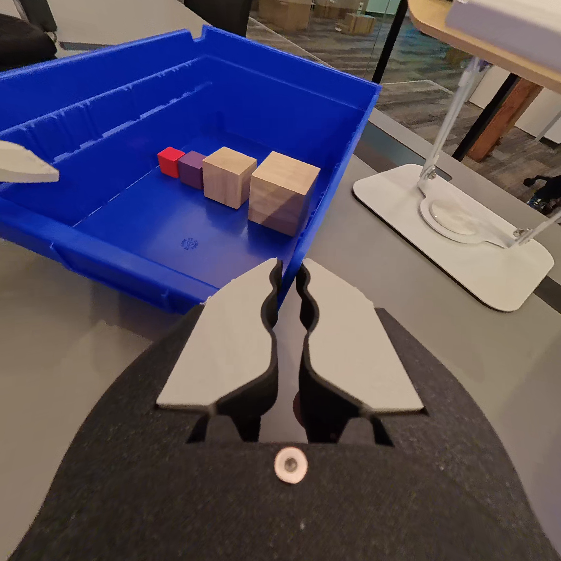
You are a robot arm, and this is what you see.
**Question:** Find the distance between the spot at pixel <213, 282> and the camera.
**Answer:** 21.8 cm, roughly.

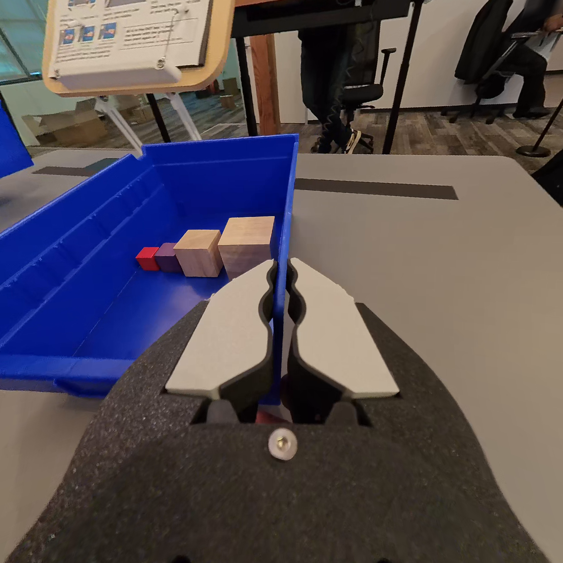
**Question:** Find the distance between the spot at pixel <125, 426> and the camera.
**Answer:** 5.5 cm, roughly.

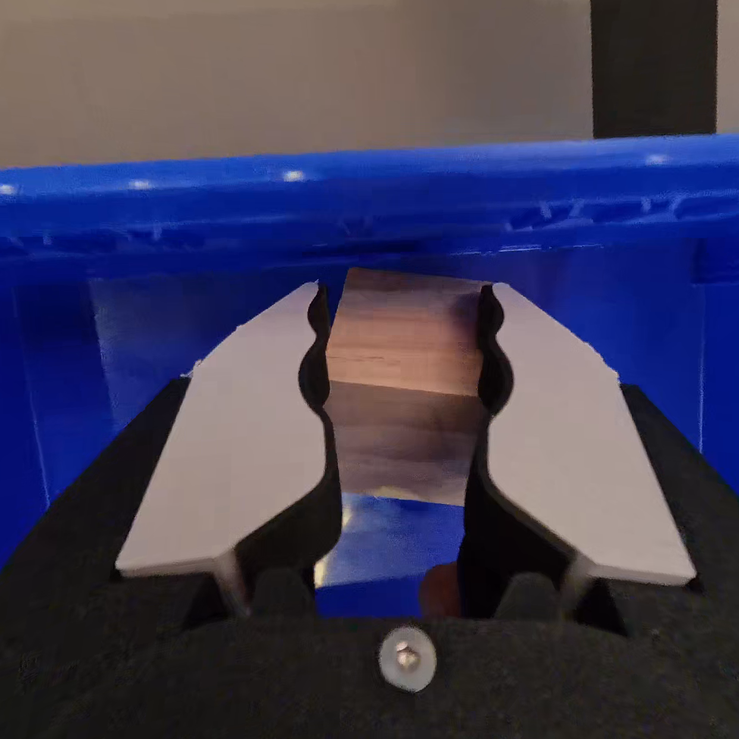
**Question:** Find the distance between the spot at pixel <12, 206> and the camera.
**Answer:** 8.6 cm, roughly.

